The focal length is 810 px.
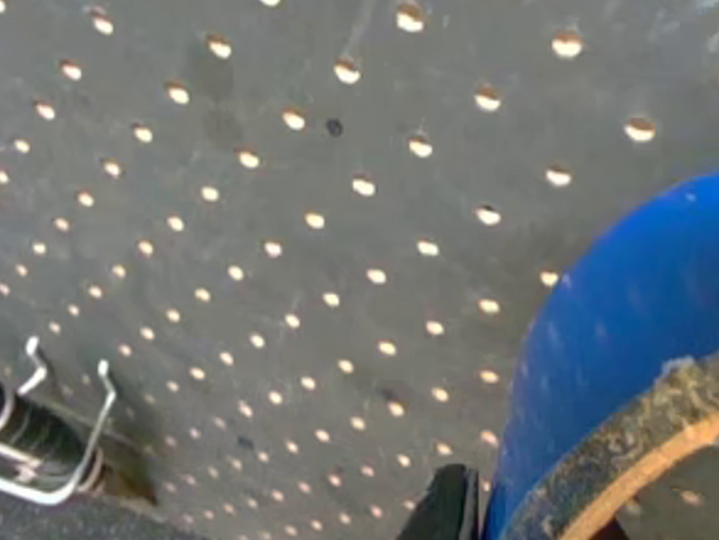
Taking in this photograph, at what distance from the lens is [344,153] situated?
155 millimetres

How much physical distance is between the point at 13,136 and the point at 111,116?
3.7 cm

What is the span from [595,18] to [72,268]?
0.167 m

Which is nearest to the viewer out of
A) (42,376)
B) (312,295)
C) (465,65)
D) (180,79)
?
(465,65)

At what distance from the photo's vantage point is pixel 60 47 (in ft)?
0.559

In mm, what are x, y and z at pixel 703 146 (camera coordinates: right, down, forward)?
(54, -20, 119)

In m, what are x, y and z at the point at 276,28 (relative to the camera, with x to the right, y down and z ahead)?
(-0.014, -0.042, 0.143)

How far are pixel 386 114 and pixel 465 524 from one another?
80 millimetres

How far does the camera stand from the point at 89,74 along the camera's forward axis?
0.566ft

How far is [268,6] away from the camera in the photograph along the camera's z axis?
0.140m

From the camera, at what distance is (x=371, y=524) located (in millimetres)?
273

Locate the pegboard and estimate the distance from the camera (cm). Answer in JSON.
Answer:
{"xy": [219, 77], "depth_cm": 15.6}

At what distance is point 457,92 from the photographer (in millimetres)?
134

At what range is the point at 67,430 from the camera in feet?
0.901

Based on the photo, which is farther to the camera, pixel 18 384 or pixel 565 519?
pixel 18 384

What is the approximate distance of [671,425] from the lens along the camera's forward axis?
67 mm

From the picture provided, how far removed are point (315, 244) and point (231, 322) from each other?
4.8 centimetres

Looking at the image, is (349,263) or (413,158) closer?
(413,158)
